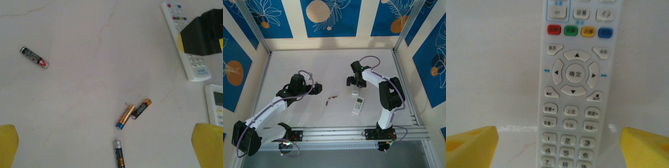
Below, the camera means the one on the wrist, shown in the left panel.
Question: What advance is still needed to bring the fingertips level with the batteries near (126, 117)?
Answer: Approx. 137 mm.

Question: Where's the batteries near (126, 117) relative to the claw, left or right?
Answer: Right.

